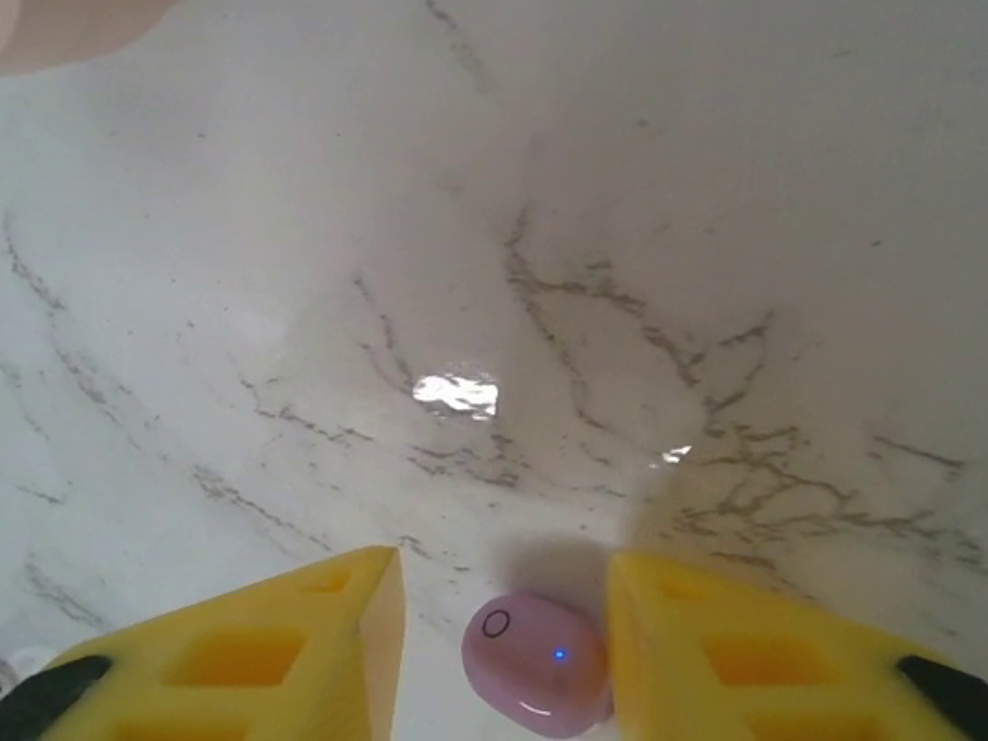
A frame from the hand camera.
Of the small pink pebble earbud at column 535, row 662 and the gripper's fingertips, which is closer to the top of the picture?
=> the gripper's fingertips
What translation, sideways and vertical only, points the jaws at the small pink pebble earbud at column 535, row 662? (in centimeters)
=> 0.3 cm to the right; 1.0 cm down
